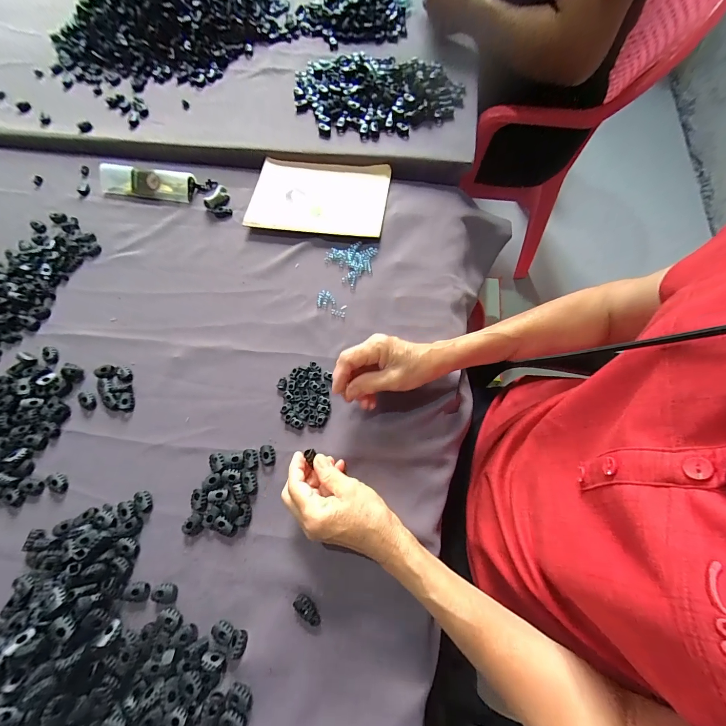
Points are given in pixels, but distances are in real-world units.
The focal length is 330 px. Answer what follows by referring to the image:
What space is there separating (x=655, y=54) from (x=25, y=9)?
1514 millimetres

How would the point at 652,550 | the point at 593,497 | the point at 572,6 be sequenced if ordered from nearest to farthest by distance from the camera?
the point at 652,550
the point at 593,497
the point at 572,6

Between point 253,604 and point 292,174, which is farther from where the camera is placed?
point 292,174

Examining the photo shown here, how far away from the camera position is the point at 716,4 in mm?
516

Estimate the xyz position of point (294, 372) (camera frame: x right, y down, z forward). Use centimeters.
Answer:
(-8.6, 1.2, 41.2)

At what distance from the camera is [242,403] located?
0.407 meters

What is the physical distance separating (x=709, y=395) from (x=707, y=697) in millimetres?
144

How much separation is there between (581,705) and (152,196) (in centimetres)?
78.9

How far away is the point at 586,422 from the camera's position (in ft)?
0.893

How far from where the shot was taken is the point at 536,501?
0.305 metres

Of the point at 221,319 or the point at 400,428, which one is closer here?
the point at 400,428

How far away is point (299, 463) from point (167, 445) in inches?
7.02

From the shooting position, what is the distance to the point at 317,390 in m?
0.401

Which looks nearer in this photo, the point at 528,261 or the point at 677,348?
the point at 677,348

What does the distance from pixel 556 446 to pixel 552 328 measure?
0.426 feet

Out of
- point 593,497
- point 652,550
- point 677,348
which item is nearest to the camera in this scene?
point 652,550

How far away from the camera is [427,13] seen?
0.642 meters

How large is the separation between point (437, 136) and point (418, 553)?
0.597 meters

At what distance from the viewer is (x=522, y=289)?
111.4 cm

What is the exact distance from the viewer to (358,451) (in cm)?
36.6

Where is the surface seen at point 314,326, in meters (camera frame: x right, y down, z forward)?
(-0.065, -0.048, 0.443)

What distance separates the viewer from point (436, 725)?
0.310 m

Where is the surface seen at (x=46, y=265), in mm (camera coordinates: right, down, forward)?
(-464, -143, 490)
